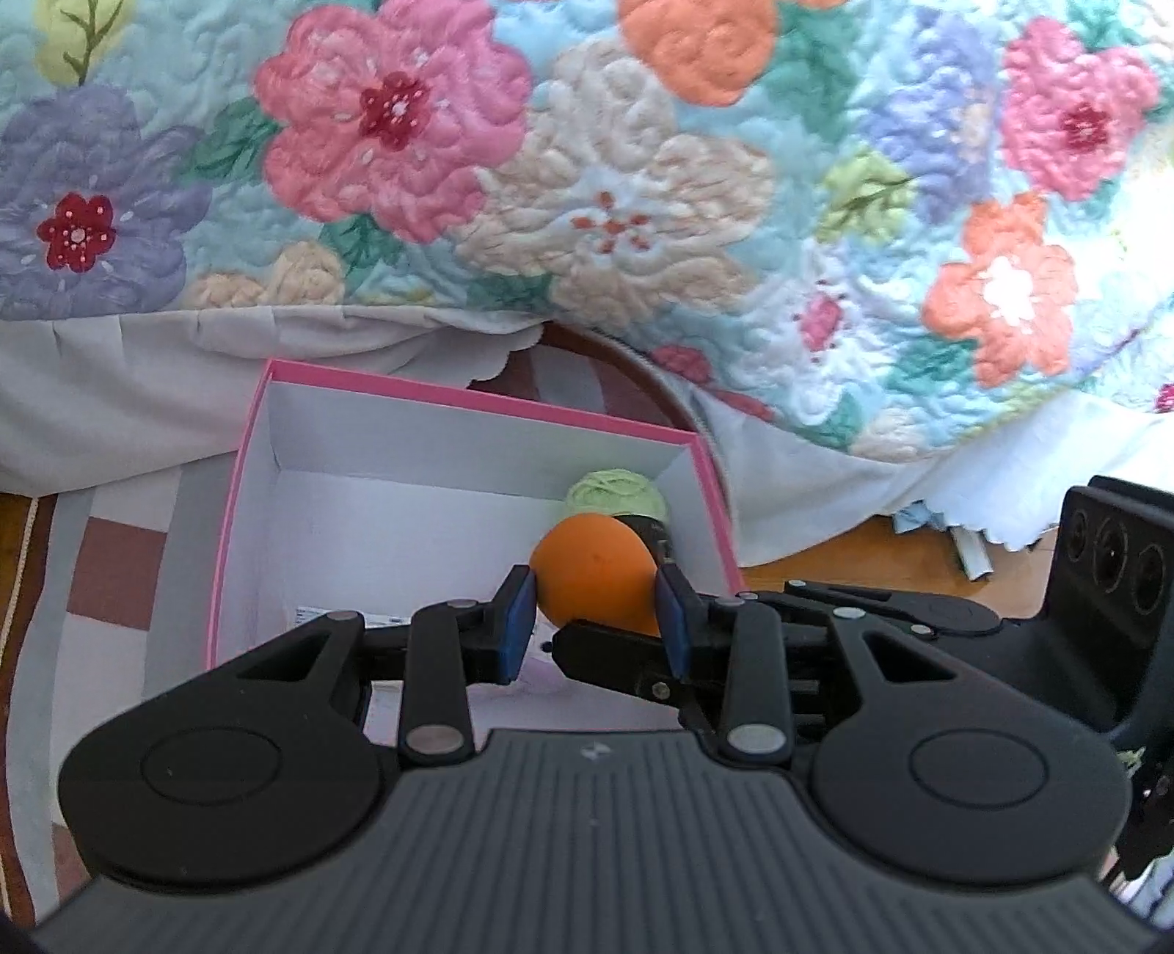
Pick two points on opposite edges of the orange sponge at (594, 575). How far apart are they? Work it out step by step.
Actual span ≈ 3.2 cm
Edges: (594, 513), (594, 621)
Span in pixels = 621 - 513 = 108 px
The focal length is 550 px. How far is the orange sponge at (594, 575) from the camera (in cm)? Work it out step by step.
Distance = focal length × actual span / span in pixels = 550 × 3.2 / 108 = 16.3 cm
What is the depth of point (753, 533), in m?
0.471
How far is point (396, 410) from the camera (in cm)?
30.6
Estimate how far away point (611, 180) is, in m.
0.236
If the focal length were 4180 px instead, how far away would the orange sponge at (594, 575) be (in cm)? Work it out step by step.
Distance = focal length × actual span / span in pixels = 4180 × 3.2 / 108 = 123.9 cm
